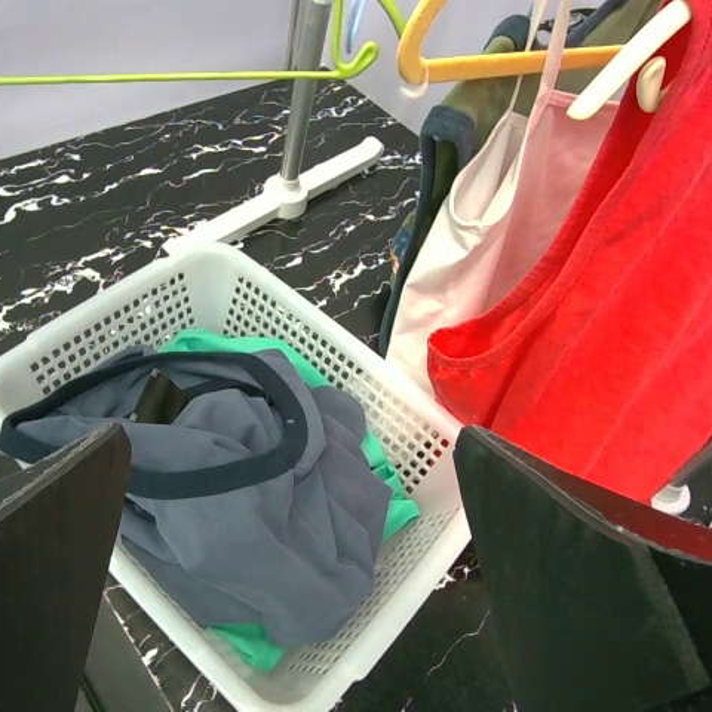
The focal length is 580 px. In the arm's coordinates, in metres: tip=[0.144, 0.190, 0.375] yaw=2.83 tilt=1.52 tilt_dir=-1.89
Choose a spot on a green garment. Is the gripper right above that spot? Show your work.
Green garment: at (249, 638)
Going straight down, the gripper lands at: (241, 660)
Offset right in the image ≈ 0.005 m
Offset up in the image ≈ 0.015 m
Image right, in the arm's axes = (cos(yaw), sin(yaw)) = (cos(2.83), sin(2.83)) = (-0.952, 0.307)
Image up, in the arm's axes = (-sin(yaw), cos(yaw)) = (-0.307, -0.952)
Move = offset right × image right + offset up × image up = 0.005 × (-0.952, 0.307) + 0.015 × (-0.307, -0.952) = (-0.009, -0.013) m
New position = tip + move = (0.144, 0.190) + (-0.009, -0.013) = (0.135, 0.177) m
Distance to move = √((-0.009)² + (-0.013)²) = 0.016 m
Lined up (within 0.02 m)? 0.016 < 0.02, so yes
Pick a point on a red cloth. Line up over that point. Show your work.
Red cloth: at (611, 362)
Going straight down, the gripper lands at: (241, 660)
Offset right in the image ≈ 0.225 m
Offset up in the image ≈ 0.151 m
Image right, in the arm's axes = (cos(yaw), sin(yaw)) = (cos(2.83), sin(2.83)) = (-0.952, 0.307)
Image up, in the arm's axes = (-sin(yaw), cos(yaw)) = (-0.307, -0.952)
Move = offset right × image right + offset up × image up = 0.225 × (-0.952, 0.307) + 0.151 × (-0.307, -0.952) = (-0.261, -0.075) m
New position = tip + move = (0.144, 0.190) + (-0.261, -0.075) = (-0.117, 0.115) m
Distance to move = √((-0.261)² + (-0.075)²) = 0.272 m
Already lined up (within 0.02 m)? 0.272 ≥ 0.02, so no
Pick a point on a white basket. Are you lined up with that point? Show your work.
White basket: at (217, 289)
Going straight down, the gripper lands at: (241, 660)
Offset right in the image ≈ -0.041 m
Offset up in the image ≈ 0.326 m
Image right, in the arm's axes = (cos(yaw), sin(yaw)) = (cos(2.83), sin(2.83)) = (-0.952, 0.307)
Image up, in the arm's axes = (-sin(yaw), cos(yaw)) = (-0.307, -0.952)
Move = offset right × image right + offset up × image up = -0.041 × (-0.952, 0.307) + 0.326 × (-0.307, -0.952) = (-0.061, -0.323) m
New position = tip + move = (0.144, 0.190) + (-0.061, -0.323) = (0.083, -0.133) m
Distance to move = √((-0.061)² + (-0.323)²) = 0.329 m
Lined up (within 0.02 m)? 0.329 ≥ 0.02, so no
